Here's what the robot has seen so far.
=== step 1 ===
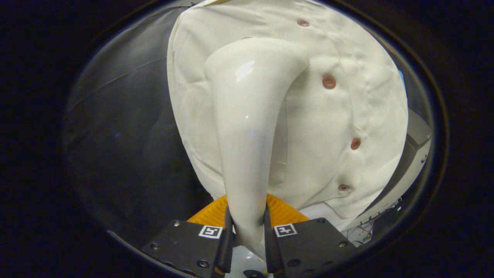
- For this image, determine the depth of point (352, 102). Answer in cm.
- Approximately 10.7 cm
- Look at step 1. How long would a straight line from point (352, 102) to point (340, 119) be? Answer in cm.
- Approximately 3.2 cm
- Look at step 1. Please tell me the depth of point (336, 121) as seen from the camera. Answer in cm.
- Approximately 12.2 cm
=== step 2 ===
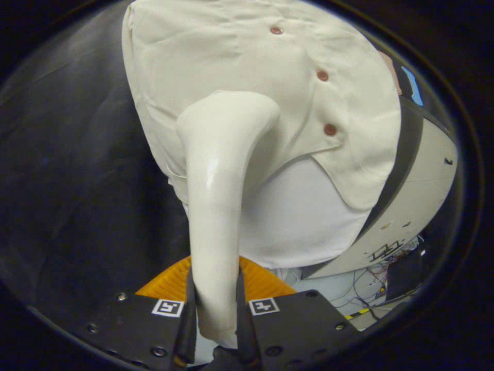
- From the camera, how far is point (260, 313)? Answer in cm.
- Approximately 5.5 cm
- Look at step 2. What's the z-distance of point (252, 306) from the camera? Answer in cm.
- Approximately 6.2 cm
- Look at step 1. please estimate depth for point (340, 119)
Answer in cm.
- Approximately 11.9 cm
